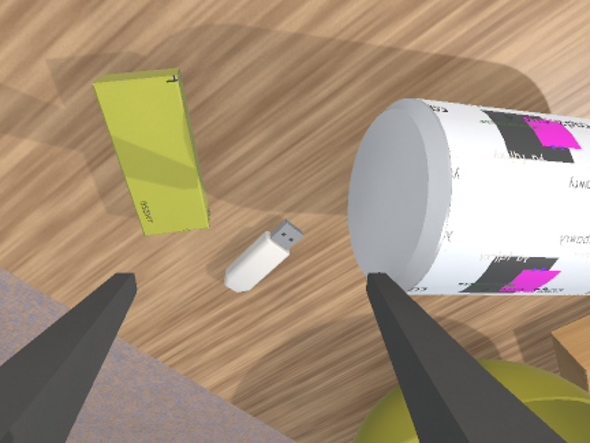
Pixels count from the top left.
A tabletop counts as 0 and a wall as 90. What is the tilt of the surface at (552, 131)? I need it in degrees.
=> 72
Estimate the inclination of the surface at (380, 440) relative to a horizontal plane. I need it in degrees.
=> 76
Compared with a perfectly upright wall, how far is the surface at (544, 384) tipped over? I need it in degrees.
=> 15
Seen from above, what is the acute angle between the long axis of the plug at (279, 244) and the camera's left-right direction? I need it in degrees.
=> 44
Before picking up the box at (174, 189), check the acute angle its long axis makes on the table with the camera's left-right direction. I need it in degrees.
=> 88
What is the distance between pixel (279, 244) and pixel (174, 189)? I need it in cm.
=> 6.0
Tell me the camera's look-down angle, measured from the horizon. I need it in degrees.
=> 55
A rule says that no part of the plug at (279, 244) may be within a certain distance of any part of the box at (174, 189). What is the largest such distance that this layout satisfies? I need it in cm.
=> 2.8
